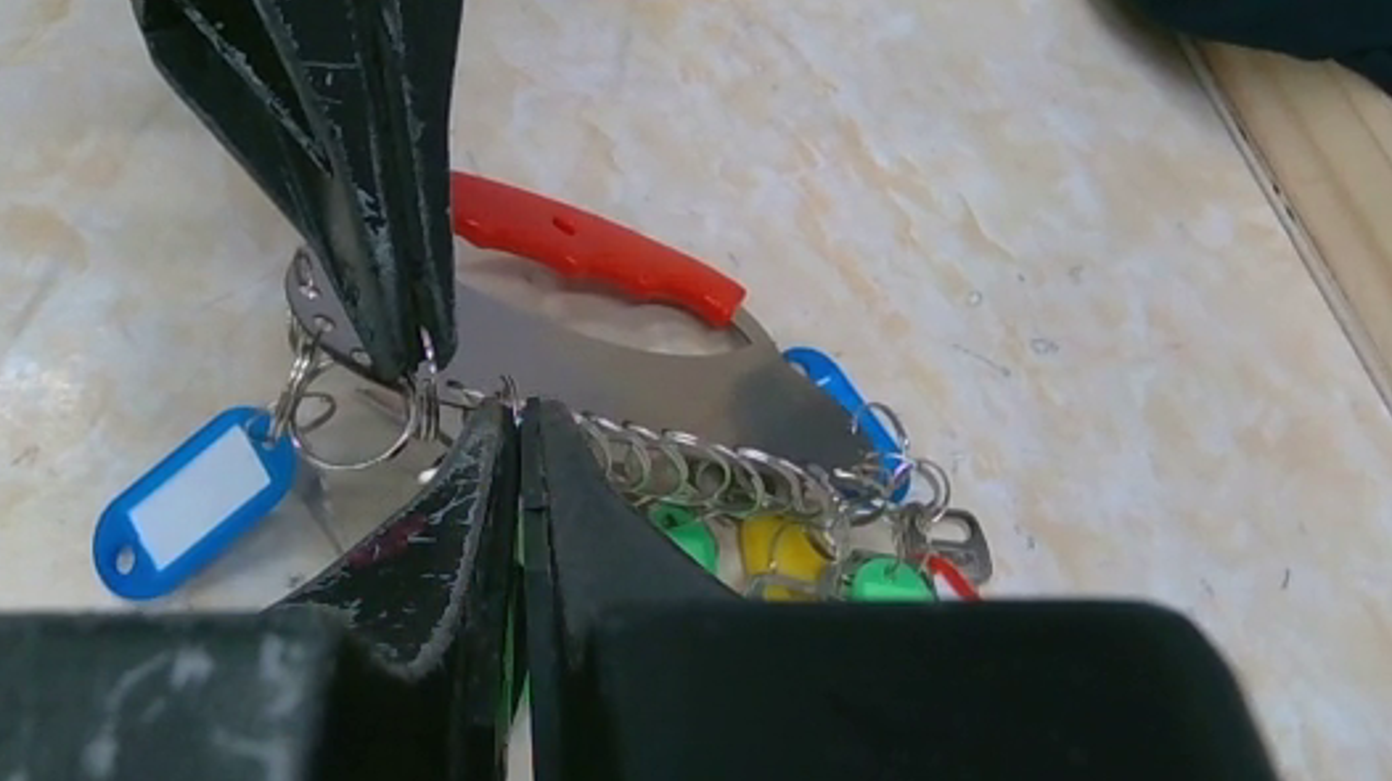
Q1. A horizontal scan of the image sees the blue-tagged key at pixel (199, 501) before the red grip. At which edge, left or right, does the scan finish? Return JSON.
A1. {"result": "right"}

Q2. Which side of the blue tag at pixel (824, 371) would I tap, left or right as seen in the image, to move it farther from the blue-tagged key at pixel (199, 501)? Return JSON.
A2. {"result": "left"}

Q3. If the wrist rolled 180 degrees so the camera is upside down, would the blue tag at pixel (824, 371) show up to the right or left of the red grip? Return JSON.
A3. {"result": "left"}

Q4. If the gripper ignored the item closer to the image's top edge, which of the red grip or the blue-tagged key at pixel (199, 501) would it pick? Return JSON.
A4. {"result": "the blue-tagged key"}

